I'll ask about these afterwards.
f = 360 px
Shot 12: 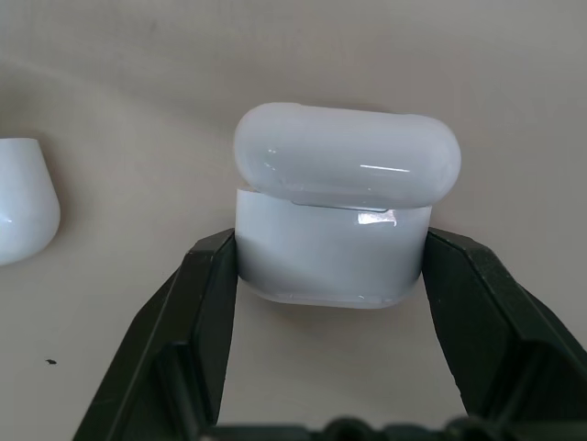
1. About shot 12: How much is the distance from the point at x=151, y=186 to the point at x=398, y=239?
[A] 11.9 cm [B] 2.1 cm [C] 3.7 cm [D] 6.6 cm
[D] 6.6 cm
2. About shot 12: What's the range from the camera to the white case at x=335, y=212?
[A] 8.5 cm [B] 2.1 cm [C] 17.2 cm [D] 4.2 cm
[A] 8.5 cm
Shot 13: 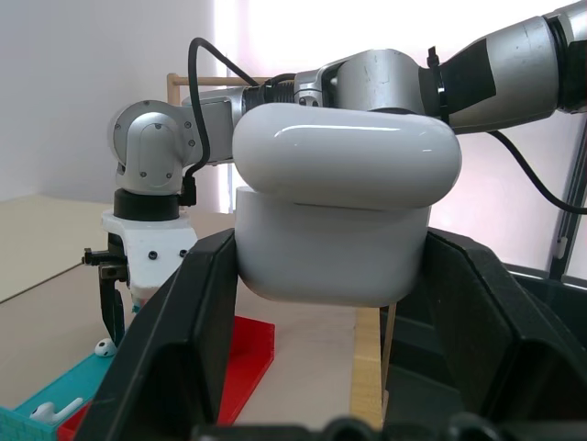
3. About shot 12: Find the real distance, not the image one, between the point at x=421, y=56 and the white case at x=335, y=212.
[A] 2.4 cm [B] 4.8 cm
[B] 4.8 cm
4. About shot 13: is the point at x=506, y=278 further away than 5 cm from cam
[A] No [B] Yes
[B] Yes
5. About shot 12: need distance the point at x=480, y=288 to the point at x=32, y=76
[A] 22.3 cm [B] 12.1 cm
[B] 12.1 cm
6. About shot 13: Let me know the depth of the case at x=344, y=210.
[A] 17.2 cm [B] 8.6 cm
[B] 8.6 cm
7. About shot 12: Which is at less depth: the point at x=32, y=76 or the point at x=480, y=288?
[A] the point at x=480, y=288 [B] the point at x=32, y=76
[A] the point at x=480, y=288
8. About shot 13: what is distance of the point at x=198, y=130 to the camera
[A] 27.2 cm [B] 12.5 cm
[A] 27.2 cm
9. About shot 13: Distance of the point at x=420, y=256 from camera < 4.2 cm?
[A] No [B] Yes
[A] No
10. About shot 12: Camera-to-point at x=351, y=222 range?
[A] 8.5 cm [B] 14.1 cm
[A] 8.5 cm
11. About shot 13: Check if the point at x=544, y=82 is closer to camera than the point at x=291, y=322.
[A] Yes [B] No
[A] Yes
